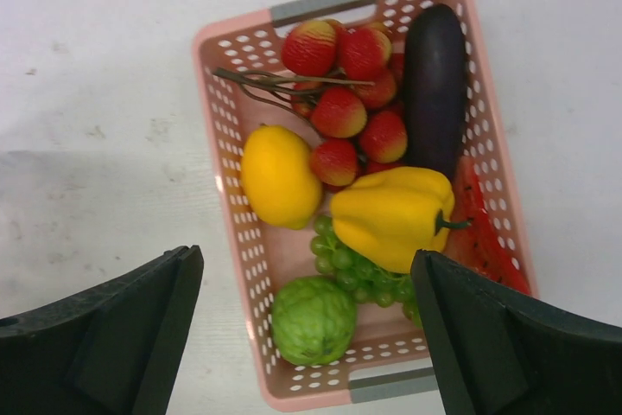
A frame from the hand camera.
(1) gripper has to go left to reach the pink basket at [230, 138]?
Solution: yes
(2) Estimate how far the dark eggplant at [433, 78] sits to the left or right of the gripper tips. Reply in plain English.
Solution: Measured left/right from the fingertips, the dark eggplant at [433, 78] sits 93 millimetres right.
(3) In the left-right direction, how far is the yellow pepper at [390, 216] from the fingers? Reply in plain English.
Solution: Seen from the wrist camera, the yellow pepper at [390, 216] is offset from the fingertips by 56 millimetres right.
(4) How much lateral travel brings the tool tip in line with the food at [338, 112]? Reply in plain English.
Solution: The TCP must translate sideways to align with the food at [338, 112], by 22 millimetres right.
